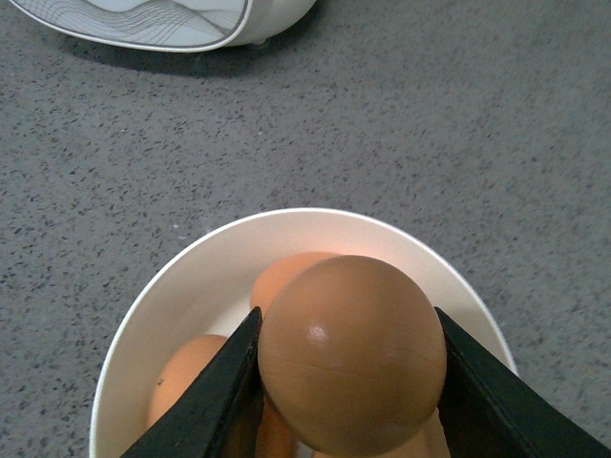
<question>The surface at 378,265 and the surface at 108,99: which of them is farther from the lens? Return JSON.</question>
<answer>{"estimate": "surface at 108,99"}</answer>
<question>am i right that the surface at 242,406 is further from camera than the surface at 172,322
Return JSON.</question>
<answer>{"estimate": false}</answer>
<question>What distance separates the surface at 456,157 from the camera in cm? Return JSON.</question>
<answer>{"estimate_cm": 20.7}</answer>
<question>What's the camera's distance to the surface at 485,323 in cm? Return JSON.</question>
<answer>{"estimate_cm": 10.9}</answer>
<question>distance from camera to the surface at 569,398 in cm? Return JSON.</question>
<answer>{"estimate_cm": 14.6}</answer>
